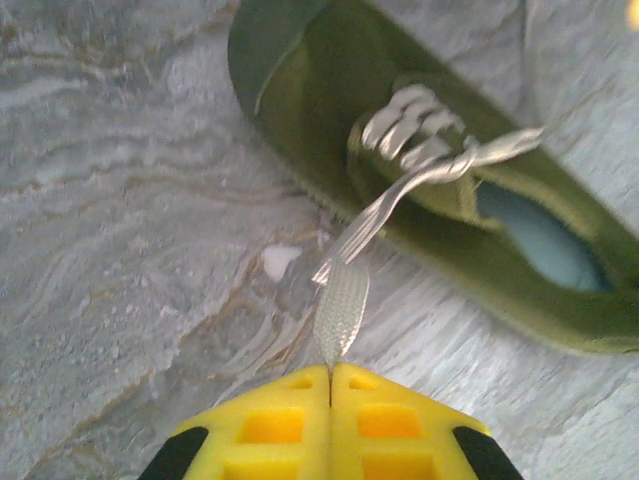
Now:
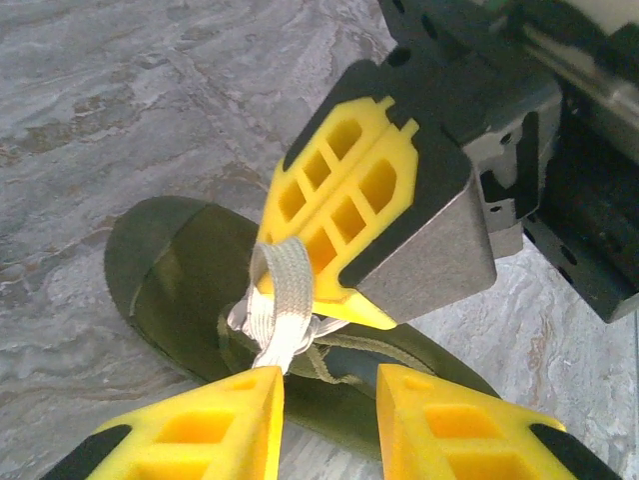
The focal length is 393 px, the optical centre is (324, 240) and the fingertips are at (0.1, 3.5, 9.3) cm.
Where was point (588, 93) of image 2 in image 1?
out of view
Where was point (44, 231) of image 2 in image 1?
[162, 12]
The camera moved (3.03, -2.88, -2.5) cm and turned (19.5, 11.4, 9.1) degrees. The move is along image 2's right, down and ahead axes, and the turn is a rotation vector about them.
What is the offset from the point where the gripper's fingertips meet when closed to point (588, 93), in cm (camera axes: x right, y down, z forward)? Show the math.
In image 1: out of view, so can't triangulate
Depth ≈ 7.4 cm
Right of the camera = (x - centre x) × depth / focal length = (588 - 324) × 7.4 / 393 = 5.0 cm
Down from the camera = (y - centre y) × depth / focal length = (93 - 240) × 7.4 / 393 = -2.8 cm
From the fingertips = (right, down, depth) - fingertips = (5.0, -2.8, 7.4) - (0.1, 3.5, 9.3) = (4.9, -6.3, -1.9) cm
Between the fingers? no
